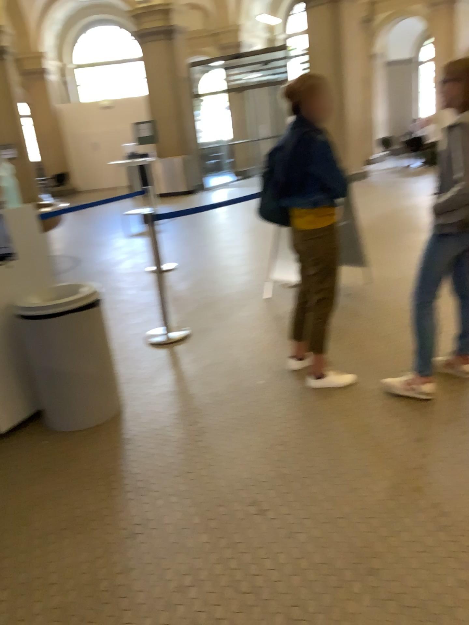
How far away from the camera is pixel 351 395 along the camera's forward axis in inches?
113

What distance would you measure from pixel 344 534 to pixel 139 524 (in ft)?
2.63

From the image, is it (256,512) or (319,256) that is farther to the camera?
(319,256)

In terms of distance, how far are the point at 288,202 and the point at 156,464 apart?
150 cm

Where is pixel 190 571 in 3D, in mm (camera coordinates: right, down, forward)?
(-157, 914, 1832)

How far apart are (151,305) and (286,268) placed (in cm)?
131

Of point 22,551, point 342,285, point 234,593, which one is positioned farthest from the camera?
point 342,285

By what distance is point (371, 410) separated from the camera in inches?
107

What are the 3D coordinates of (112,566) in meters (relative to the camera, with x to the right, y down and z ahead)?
(-0.45, 0.93, 1.89)

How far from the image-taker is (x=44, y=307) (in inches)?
105

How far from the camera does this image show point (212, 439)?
2617 millimetres

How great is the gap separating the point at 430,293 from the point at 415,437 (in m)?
0.75

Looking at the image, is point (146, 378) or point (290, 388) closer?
point (290, 388)

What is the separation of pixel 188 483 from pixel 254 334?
1736mm

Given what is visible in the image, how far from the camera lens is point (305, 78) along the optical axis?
8.48ft

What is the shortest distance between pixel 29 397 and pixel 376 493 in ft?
6.50

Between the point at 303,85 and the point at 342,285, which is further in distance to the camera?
the point at 342,285

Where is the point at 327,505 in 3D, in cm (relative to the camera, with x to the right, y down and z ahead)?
(37, 78, 208)

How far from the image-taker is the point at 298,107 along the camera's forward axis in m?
2.60

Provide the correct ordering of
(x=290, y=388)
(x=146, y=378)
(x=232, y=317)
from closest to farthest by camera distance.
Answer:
1. (x=290, y=388)
2. (x=146, y=378)
3. (x=232, y=317)

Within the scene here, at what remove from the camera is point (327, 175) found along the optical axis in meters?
2.71

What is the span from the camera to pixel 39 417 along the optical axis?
3.04 meters

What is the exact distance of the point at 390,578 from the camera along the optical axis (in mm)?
1719
